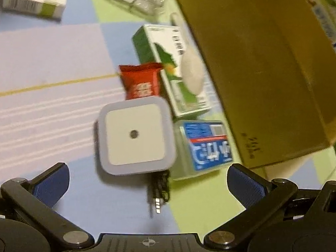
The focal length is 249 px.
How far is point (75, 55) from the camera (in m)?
0.232
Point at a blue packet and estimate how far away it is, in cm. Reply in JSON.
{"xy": [207, 147], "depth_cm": 23.3}
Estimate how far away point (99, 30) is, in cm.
25.8
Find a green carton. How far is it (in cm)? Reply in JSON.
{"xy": [168, 65], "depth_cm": 25.3}
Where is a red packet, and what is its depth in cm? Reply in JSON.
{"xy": [142, 82], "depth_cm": 24.0}
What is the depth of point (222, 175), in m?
0.269
